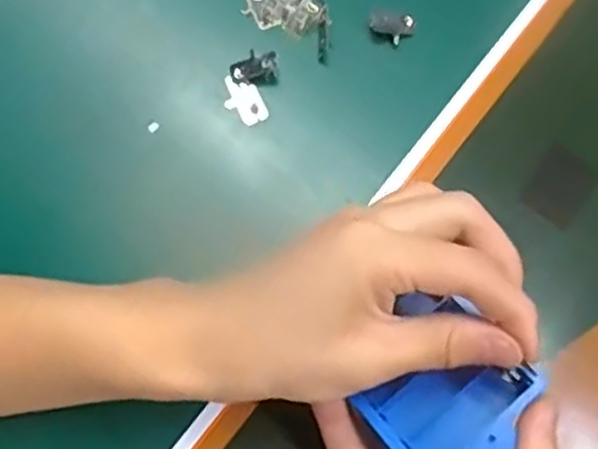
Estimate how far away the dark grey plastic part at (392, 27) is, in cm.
41.5
